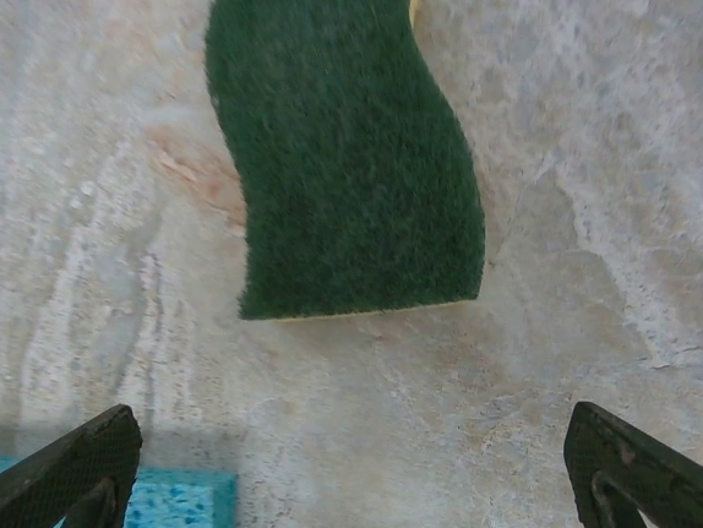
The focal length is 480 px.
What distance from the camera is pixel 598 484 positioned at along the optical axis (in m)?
0.084

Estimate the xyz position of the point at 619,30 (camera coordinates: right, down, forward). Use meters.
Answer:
(0.081, -0.071, 0.144)

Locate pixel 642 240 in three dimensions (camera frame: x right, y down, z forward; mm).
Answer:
(81, -7, 134)

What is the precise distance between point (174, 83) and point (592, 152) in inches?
5.74

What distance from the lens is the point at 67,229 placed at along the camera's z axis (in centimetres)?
17.8

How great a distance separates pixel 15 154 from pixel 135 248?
7.3 cm

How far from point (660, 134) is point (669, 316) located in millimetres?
52

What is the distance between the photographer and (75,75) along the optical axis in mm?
188

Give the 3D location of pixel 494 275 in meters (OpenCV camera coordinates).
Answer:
(0.042, 0.003, 0.142)

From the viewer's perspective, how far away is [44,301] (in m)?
0.175

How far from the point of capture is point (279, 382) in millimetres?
151

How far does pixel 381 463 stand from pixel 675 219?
0.108 metres

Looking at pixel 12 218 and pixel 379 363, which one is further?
pixel 12 218

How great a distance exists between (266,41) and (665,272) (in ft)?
0.435

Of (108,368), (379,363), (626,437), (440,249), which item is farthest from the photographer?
(108,368)

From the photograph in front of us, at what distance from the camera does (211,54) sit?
14.7cm

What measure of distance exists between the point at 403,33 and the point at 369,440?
11.7 cm

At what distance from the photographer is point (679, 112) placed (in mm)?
137

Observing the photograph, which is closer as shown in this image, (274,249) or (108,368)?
(274,249)

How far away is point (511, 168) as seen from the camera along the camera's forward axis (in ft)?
0.475

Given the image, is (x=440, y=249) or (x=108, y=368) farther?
(x=108, y=368)

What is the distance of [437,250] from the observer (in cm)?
12.3

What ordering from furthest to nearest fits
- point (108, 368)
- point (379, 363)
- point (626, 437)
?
point (108, 368) → point (379, 363) → point (626, 437)
